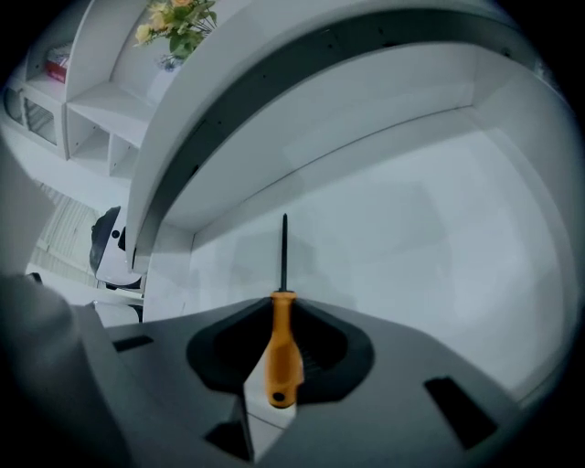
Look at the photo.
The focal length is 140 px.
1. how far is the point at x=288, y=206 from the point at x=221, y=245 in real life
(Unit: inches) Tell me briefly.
roughly 5.0 inches
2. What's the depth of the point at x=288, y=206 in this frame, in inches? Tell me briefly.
6.0 inches, roughly.
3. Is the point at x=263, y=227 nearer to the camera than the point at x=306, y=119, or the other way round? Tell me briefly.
Closer: the point at x=306, y=119
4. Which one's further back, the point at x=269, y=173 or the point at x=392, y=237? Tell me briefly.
The point at x=269, y=173, I'd say.
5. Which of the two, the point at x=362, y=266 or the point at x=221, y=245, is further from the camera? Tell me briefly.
The point at x=221, y=245 is the farther one.
